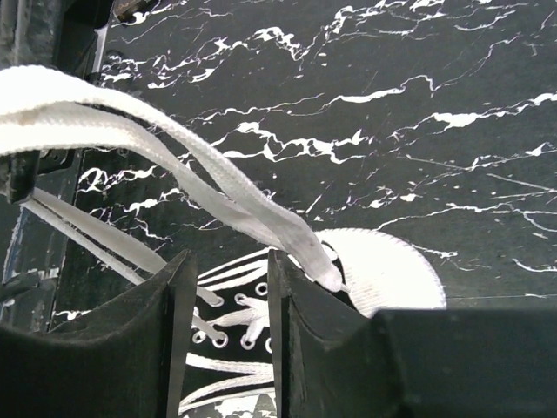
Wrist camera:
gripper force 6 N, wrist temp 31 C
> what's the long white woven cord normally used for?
tying a shoe
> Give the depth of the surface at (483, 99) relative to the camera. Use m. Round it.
0.28
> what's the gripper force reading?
6 N
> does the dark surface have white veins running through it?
yes, marble-style veins
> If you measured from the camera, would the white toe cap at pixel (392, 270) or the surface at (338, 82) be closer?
white toe cap at pixel (392, 270)
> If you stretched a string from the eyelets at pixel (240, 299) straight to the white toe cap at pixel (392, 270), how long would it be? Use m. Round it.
0.09
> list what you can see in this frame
black and white sneaker, white laces, black gripper fingers, black marbled surface
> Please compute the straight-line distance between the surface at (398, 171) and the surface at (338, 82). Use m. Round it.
0.10
